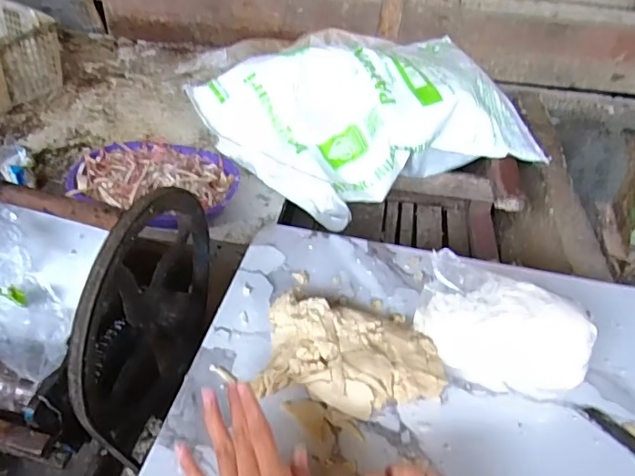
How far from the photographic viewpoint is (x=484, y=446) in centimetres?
44.2

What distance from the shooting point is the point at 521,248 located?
1.16 meters

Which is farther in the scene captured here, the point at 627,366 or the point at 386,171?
the point at 386,171

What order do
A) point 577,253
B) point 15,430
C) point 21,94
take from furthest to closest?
point 21,94 → point 577,253 → point 15,430

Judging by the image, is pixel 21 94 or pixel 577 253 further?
pixel 21 94

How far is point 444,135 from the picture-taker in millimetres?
1048

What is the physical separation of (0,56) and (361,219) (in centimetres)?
88.9

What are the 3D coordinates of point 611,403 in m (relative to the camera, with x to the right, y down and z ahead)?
(0.278, 0.157, 0.477)

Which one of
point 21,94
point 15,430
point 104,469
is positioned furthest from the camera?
point 21,94

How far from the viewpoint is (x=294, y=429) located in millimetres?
443

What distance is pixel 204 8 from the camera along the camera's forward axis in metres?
1.47

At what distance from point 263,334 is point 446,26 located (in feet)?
4.00

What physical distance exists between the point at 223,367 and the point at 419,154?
673 mm

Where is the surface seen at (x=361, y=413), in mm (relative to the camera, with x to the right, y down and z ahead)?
(39, 154, 445)

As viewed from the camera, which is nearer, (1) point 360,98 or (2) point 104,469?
(2) point 104,469

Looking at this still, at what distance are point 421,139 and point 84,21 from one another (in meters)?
1.14

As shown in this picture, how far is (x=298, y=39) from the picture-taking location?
4.805 ft

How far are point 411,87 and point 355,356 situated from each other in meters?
0.70

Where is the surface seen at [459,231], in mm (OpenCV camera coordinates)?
(349, -17, 1242)

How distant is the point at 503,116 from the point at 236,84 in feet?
1.87

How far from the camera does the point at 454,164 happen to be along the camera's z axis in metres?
1.09

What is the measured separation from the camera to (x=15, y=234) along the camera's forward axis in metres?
0.53

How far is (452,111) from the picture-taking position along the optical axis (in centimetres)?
101.3
